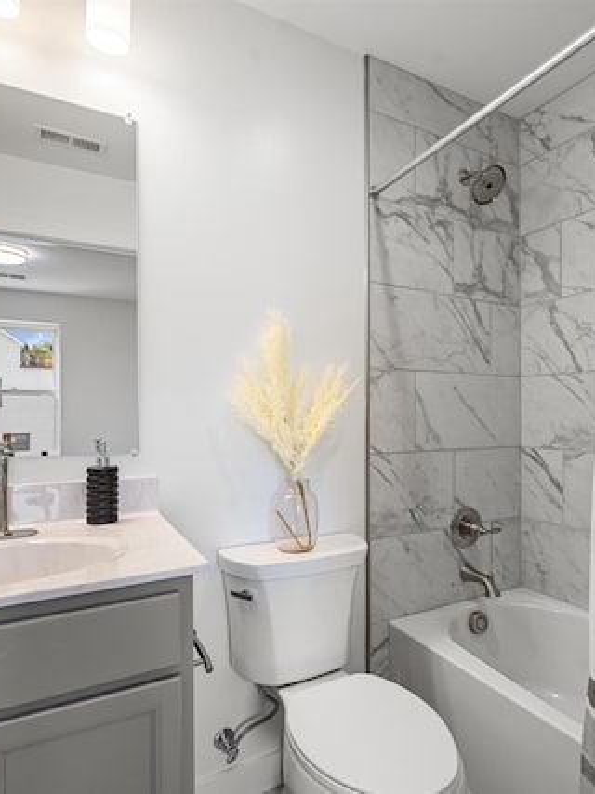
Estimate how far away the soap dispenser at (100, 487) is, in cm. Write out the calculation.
Endpoints: (101, 438), (101, 525)
Actual size ≈ 23.1 cm
Size in the image = 525 - 438 = 87 px
Focal length ≈ 500 px
Distance from the camera = focal length · actual size / size in the image = 500 · 23.1 / 87 = 132.8 cm
